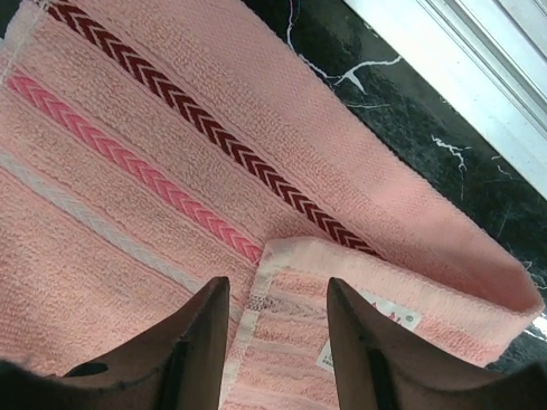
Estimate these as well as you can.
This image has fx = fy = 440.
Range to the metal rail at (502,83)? 16 cm
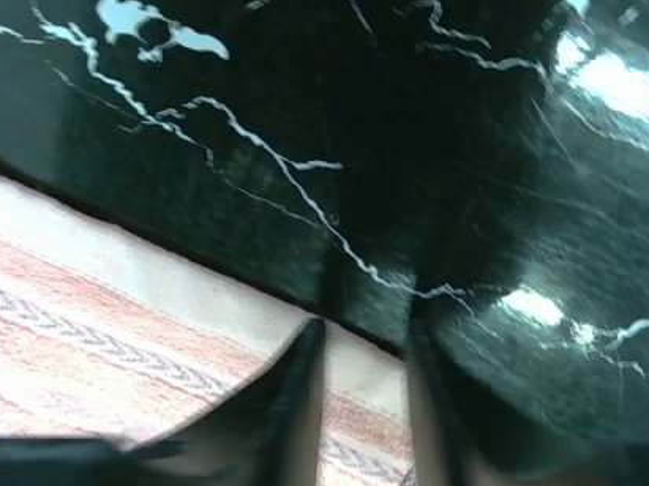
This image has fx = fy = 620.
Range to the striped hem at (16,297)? 17 cm
